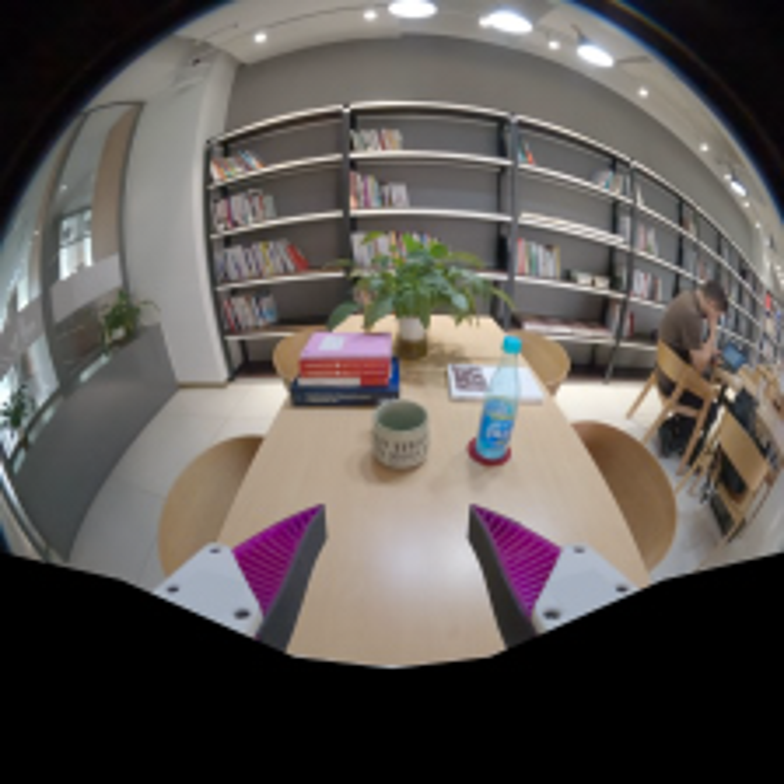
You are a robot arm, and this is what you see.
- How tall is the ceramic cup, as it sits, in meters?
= 0.091
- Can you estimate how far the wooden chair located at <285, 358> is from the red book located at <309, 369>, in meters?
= 0.448
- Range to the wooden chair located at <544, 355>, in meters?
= 1.110
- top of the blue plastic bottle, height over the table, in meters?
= 0.187
